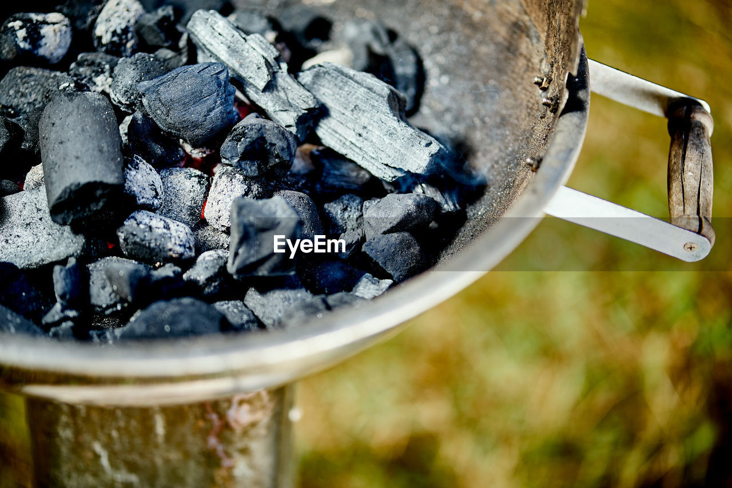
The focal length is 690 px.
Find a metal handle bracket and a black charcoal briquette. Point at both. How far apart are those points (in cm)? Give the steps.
Metal handle bracket: pixel (681, 172), depth: about 47.4 cm
Black charcoal briquette: pixel (81, 157), depth: about 43.1 cm
Difference in the image plane: about 39.2 cm
Depth difference = 47.4 - 43.1 = 4.3 cm
Distance = sqrt(difference in the image plane^2 + depth difference^2) = sqrt(39.2^2 + 4.3^2) = 39.4 cm
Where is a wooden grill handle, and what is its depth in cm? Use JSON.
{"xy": [690, 169], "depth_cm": 47.1}
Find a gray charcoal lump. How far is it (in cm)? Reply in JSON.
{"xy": [369, 123], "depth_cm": 53.2}
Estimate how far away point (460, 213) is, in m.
0.552
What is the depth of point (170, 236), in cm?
45.6
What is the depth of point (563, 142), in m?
0.411
